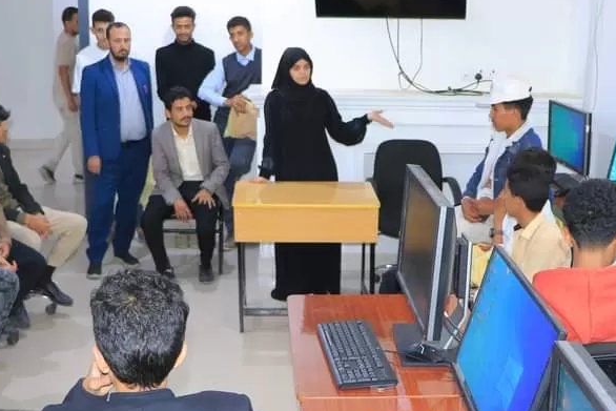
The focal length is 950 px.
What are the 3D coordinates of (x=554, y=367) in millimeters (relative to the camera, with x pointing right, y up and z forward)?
(441, -290, 1705)

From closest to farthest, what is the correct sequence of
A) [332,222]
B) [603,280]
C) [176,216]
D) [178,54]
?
1. [603,280]
2. [332,222]
3. [176,216]
4. [178,54]

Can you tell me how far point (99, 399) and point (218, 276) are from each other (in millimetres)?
4171

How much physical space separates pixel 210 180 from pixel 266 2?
137cm

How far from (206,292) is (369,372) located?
3.10m

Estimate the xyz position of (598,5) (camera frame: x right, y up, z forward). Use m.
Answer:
(1.82, 1.25, 5.96)

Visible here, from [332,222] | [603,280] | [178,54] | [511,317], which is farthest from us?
[178,54]

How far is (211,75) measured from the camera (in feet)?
22.7

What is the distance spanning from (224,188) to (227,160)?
18 cm

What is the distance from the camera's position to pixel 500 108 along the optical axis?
4.46 m

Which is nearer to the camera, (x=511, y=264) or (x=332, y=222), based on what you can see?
(x=511, y=264)

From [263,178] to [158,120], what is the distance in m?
2.66

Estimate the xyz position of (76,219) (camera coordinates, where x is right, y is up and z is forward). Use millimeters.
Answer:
(-1310, -77, 5409)

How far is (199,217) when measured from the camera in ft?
19.3

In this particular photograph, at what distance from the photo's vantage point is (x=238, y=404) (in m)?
1.90

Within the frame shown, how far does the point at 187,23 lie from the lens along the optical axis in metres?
6.96

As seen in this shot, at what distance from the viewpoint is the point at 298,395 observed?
268 cm

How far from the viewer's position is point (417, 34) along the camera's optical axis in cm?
646

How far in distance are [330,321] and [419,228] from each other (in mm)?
538

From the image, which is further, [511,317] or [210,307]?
[210,307]

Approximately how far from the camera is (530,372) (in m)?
1.89

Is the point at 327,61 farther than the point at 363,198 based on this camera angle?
Yes

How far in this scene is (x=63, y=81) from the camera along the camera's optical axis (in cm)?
809
